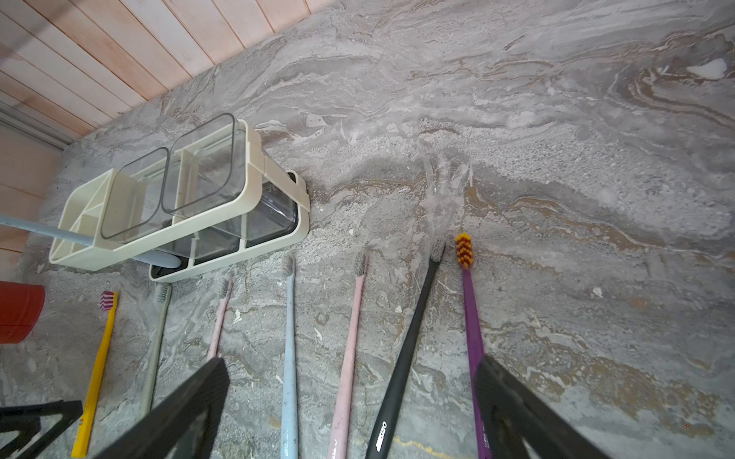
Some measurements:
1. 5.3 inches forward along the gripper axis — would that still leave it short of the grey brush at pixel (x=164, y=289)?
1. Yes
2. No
1
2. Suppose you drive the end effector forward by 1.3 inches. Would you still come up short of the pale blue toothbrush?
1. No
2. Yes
2
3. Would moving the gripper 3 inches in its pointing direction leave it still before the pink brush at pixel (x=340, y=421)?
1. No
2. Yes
1
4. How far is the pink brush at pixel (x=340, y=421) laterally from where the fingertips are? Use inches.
0.4 inches left
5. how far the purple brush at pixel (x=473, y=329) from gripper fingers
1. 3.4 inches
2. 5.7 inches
2
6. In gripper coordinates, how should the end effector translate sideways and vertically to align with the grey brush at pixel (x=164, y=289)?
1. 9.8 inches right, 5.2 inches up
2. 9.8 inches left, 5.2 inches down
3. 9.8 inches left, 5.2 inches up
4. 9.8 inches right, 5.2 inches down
2
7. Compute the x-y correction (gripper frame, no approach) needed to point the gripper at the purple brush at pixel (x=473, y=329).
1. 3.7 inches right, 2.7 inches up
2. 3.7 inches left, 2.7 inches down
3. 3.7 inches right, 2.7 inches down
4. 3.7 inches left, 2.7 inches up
3
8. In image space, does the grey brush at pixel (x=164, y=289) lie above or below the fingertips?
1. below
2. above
2
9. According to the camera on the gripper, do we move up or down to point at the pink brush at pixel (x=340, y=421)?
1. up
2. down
2
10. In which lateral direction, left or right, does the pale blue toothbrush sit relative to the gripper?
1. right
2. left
2
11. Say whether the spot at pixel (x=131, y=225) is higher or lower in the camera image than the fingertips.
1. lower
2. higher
2
